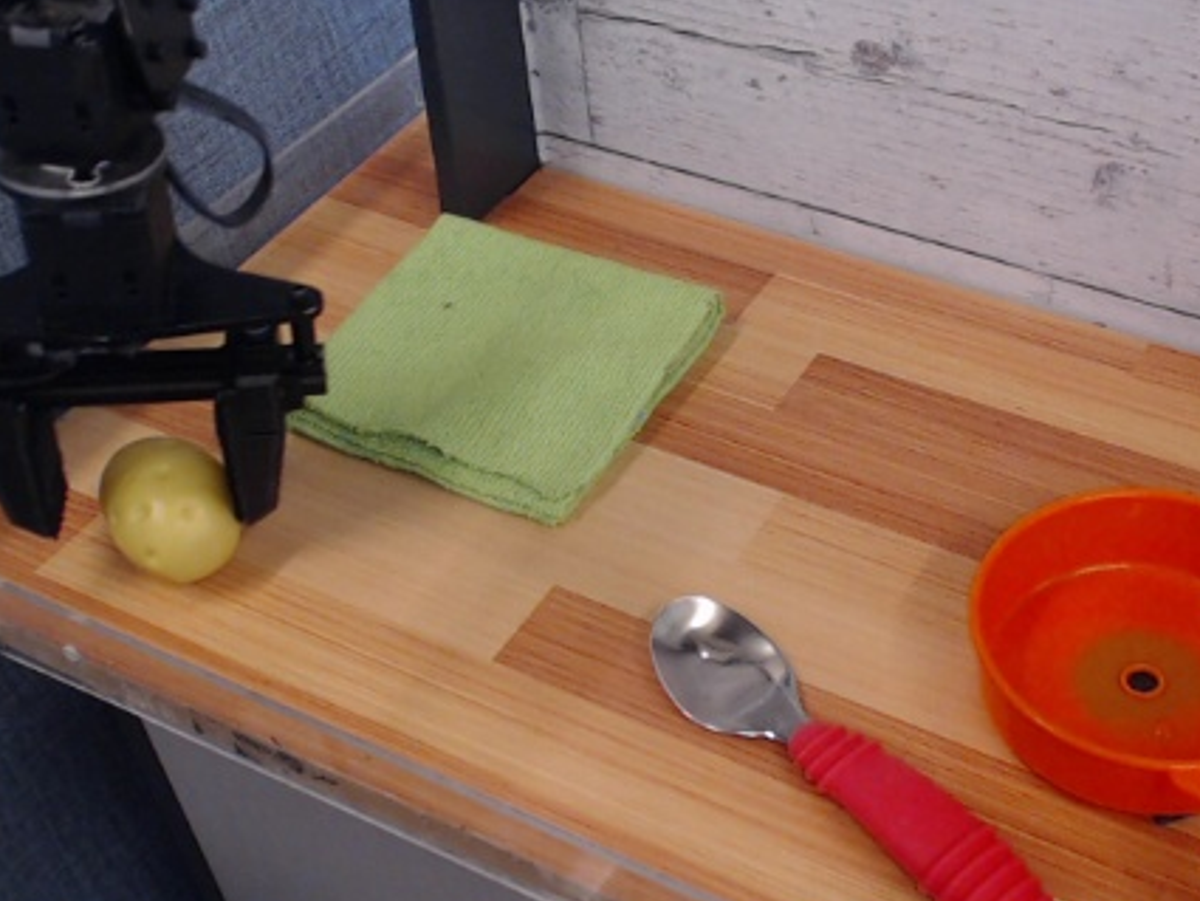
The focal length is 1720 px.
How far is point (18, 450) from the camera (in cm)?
43.9
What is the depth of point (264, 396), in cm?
44.3
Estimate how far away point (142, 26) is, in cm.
37.8
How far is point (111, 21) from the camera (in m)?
0.380
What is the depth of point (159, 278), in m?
0.422
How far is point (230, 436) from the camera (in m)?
0.449
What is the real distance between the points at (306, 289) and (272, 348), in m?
0.018
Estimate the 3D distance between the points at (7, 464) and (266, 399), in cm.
6.8
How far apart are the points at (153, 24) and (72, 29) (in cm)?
1.8
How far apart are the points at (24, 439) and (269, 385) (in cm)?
6.4
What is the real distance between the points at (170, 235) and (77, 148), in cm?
5.9
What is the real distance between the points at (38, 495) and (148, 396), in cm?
4.0
